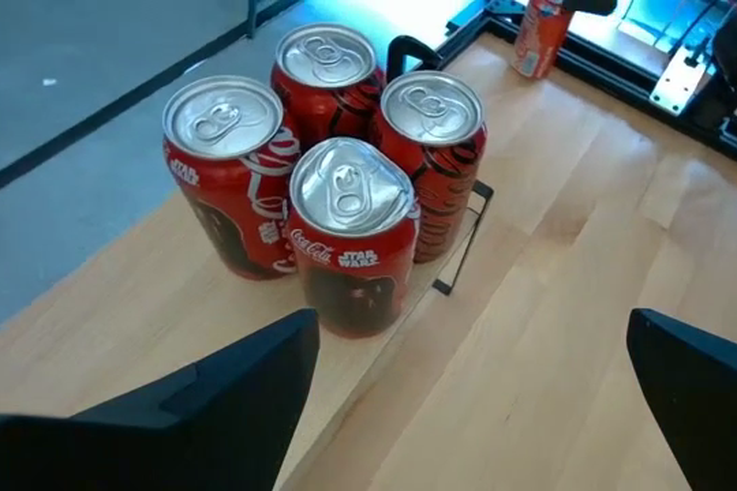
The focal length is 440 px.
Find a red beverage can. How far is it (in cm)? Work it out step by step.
Position in the image: (538, 41)
Opposite edges: (520, 30), (561, 44)
Size in pixels = sqrt((561 - 520)^2 + (44 - 30)^2) = 43 px
Actual size: about 6.2 cm
Depth = focal length * actual size / size in pixels = 440 * 6.2 / 43 = 63.4 cm
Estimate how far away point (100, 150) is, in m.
1.51
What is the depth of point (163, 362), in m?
0.27
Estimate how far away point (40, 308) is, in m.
0.27
